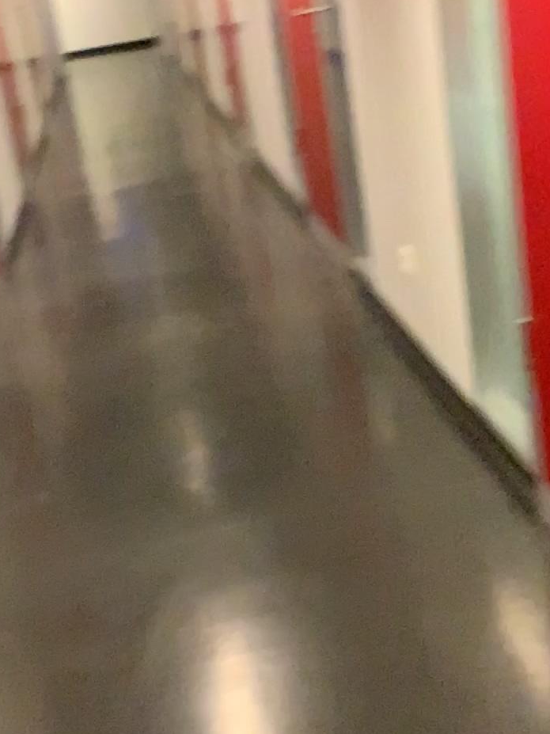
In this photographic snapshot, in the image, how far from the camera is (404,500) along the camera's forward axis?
321 centimetres

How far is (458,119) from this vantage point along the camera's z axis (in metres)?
3.14

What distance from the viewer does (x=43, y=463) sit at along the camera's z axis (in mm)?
3788

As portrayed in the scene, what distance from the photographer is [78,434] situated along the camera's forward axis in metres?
3.97

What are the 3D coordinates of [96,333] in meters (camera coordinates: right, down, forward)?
(-0.69, -0.13, 4.90)

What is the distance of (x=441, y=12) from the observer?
3.10 meters

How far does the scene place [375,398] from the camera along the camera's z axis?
12.7ft

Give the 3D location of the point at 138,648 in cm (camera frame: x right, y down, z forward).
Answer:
(-29, 60, 273)

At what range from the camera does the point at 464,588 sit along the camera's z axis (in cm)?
277

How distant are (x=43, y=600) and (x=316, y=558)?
651 millimetres

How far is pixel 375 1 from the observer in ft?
11.6

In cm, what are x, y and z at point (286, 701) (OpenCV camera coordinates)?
(2, 64, 246)

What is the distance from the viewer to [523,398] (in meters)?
2.84
